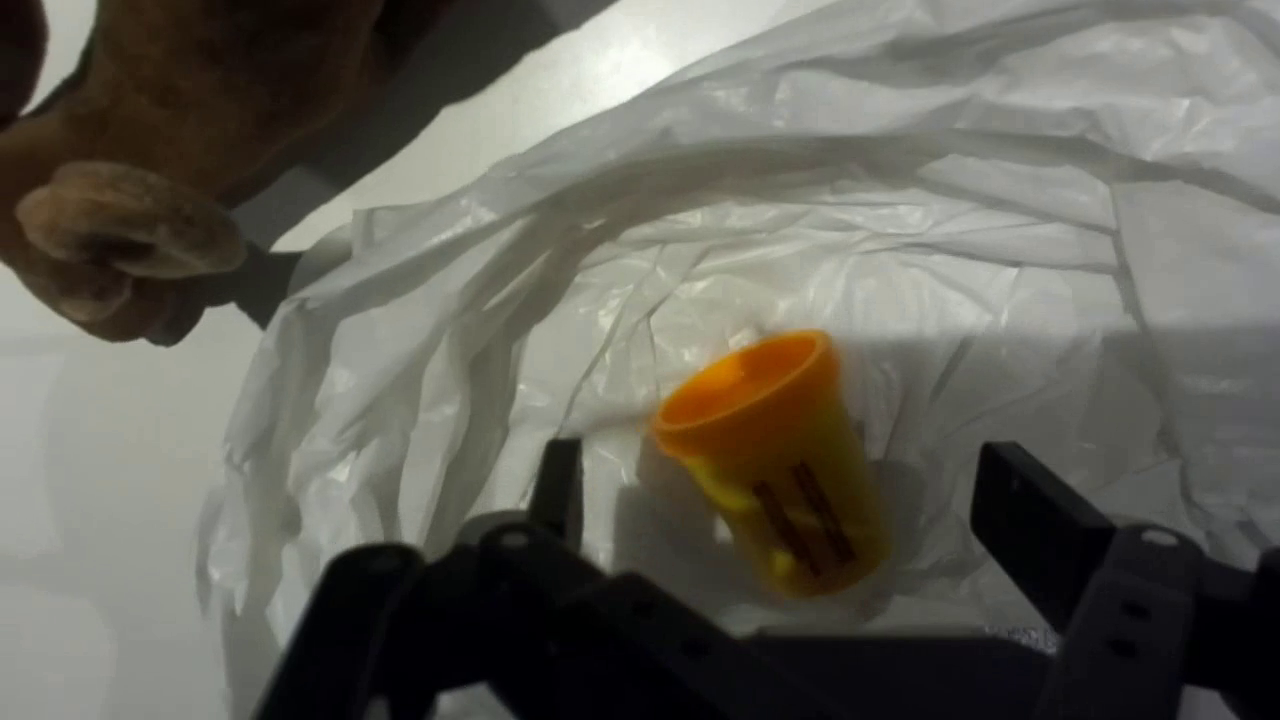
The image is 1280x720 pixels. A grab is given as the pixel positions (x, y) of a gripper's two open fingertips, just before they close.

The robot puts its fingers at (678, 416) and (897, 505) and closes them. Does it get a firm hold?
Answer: No

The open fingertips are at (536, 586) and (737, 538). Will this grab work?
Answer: No

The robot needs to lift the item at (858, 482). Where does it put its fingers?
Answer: [[679, 493], [901, 424]]

